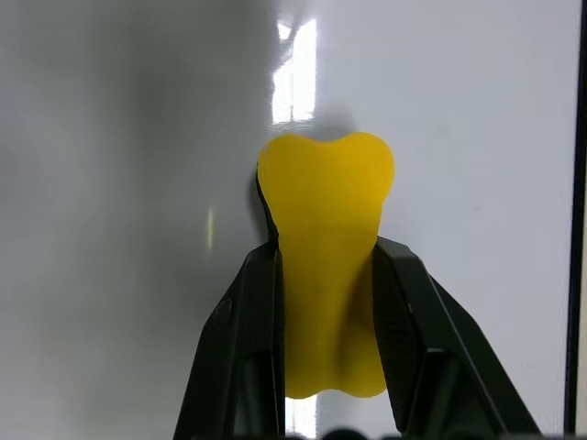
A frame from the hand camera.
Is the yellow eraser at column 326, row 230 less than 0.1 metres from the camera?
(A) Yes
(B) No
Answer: A
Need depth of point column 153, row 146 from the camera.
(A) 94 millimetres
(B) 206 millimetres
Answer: A
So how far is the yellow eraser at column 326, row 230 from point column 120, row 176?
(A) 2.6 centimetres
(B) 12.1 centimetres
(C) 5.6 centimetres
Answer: C
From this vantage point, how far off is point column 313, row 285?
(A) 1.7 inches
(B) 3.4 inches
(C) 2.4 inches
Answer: B
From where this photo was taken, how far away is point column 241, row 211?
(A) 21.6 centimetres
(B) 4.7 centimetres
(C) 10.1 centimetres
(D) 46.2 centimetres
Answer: C
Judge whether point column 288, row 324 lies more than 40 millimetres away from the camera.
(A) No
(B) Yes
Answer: B
